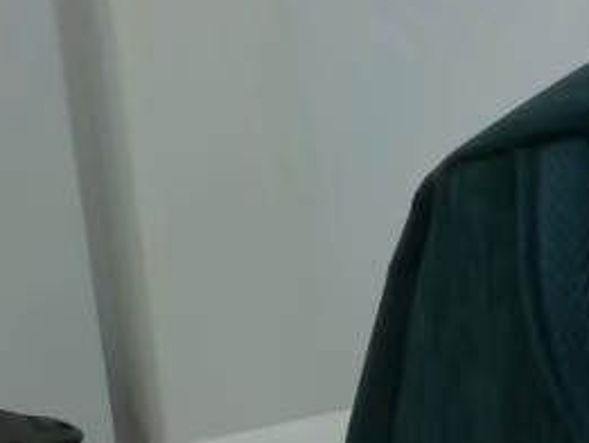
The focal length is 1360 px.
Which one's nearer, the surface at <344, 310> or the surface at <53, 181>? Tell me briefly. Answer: The surface at <344, 310>, by the look of it.
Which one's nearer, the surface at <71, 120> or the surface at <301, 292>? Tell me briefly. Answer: The surface at <301, 292>, by the look of it.
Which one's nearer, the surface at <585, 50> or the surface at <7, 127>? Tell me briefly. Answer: The surface at <585, 50>, by the look of it.
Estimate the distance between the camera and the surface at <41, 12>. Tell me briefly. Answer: Depth: 1.37m.
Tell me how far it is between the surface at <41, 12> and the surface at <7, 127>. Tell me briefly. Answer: About 0.12m.
